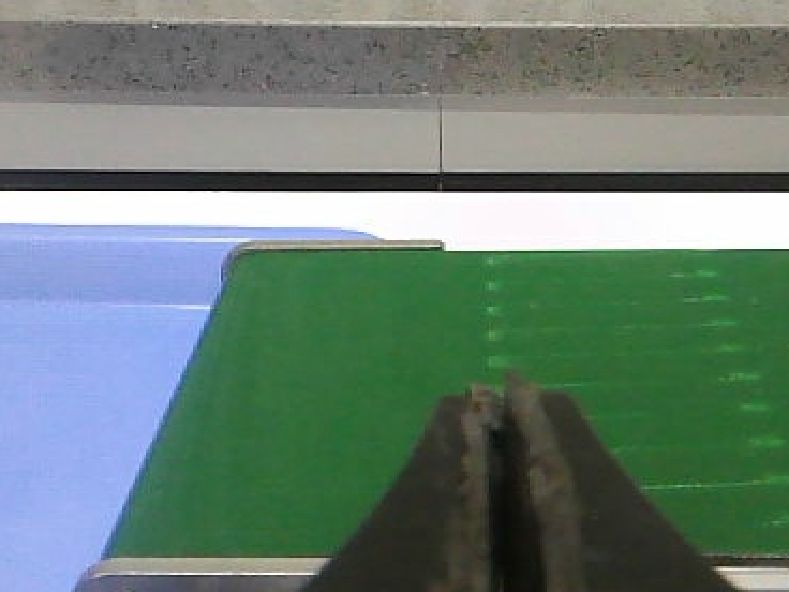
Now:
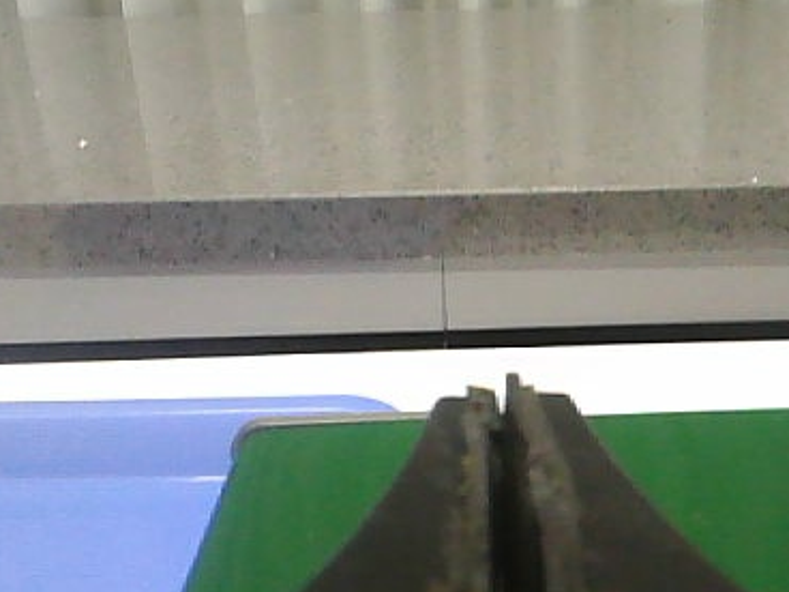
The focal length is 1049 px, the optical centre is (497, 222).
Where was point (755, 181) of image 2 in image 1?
[769, 21]
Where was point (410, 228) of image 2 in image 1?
[406, 62]
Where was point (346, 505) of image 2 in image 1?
[336, 328]
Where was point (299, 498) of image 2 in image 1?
[288, 320]
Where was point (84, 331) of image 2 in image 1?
[69, 159]
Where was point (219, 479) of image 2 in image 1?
[205, 307]
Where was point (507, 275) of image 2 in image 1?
[505, 115]
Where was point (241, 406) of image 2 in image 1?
[228, 235]
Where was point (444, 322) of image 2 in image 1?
[439, 164]
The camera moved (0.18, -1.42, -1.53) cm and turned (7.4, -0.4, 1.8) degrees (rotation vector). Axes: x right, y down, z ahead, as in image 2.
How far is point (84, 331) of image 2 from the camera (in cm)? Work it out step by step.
Same point in image 1: (69, 159)
Lens distortion: small
With the camera's turn undone = (69, 159) rotated by (-7.4, 0.4, -1.8) degrees = (77, 308)
Shift in y = 308 − 331 = -23 px
Pixels from centre = 308 − 222 = 86 px
Depth = (focal length × move down − pixels from centre × move ahead) / shift = (1049 × (-1.42) − 86 × (-1.53)) / (-23) = (-1489.58 − (-131.58)) / (-23) = -1358 / (-23) = 59.0 cm
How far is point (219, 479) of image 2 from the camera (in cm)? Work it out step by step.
Same point in image 1: (205, 307)
Lens distortion: small
With the camera's turn undone = (205, 307) rotated by (-7.4, 0.4, -1.8) degrees = (212, 455)
Shift in y = 455 − 479 = -24 px
Pixels from centre = 455 − 222 = 233 px
Depth = (focal length × move down − pixels from centre × move ahead) / shift = (1049 × (-1.42) − 233 × (-1.53)) / (-24) = (-1489.58 − (-356.49)) / (-24) = -1133.09 / (-24) = 47.2 cm
